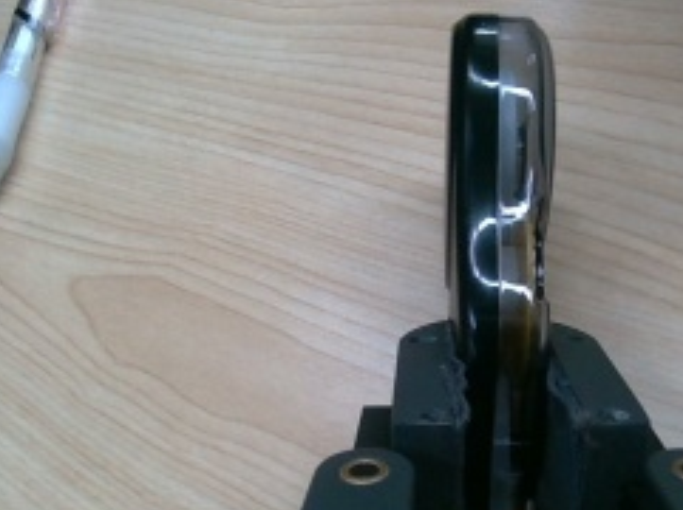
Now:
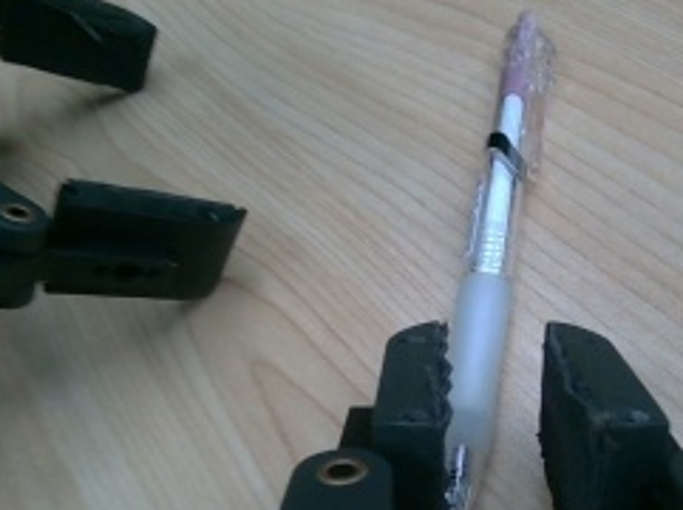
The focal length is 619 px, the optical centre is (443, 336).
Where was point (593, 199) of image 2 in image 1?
[96, 35]
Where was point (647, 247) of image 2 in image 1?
[125, 47]
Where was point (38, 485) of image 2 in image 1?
out of view
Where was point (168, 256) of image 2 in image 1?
moved
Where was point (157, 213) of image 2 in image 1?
moved
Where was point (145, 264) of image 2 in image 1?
moved
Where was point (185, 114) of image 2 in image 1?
out of view
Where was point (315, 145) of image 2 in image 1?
out of view
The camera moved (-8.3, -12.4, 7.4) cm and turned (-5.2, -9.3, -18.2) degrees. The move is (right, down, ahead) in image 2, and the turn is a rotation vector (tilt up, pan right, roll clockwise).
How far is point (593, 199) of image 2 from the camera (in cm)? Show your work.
Match in image 1: (96, 35)
Lens distortion: small
Without the rotation = (96, 35) rotated by (5.2, 9.3, 18.2) degrees = (317, -95)
Parallax in y = -95 − 199 = -294 px
Pixels from centre = -95 − 336 = -431 px
Depth = (focal length × move down − pixels from centre × move ahead) / parallax = (619 × (-12.4) − (-431) × 7.4) / (-294) = (-7675.6 − (-3189.4)) / (-294) = -4486.2 / (-294) = 15.3 cm
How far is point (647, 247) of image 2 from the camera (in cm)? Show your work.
Match in image 1: (125, 47)
Lens distortion: small
Without the rotation = (125, 47) rotated by (5.2, 9.3, 18.2) degrees = (340, -76)
Parallax in y = -76 − 247 = -323 px
Pixels from centre = -76 − 336 = -412 px
Depth = (focal length × move down − pixels from centre × move ahead) / parallax = (619 × (-12.4) − (-412) × 7.4) / (-323) = (-7675.6 − (-3048.8)) / (-323) = -4626.8 / (-323) = 14.3 cm
